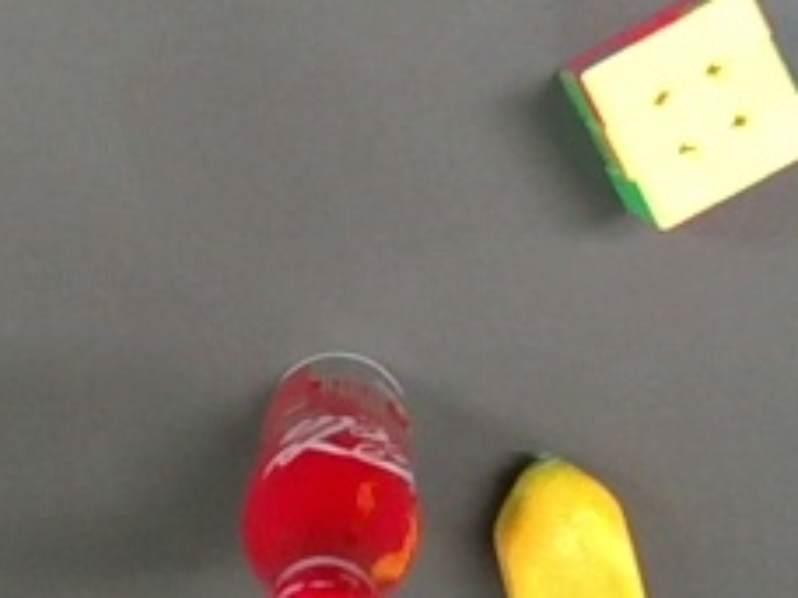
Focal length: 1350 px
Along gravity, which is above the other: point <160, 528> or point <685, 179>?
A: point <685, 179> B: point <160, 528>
A: point <685, 179>
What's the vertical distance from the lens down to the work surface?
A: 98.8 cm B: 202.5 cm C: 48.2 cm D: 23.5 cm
C: 48.2 cm
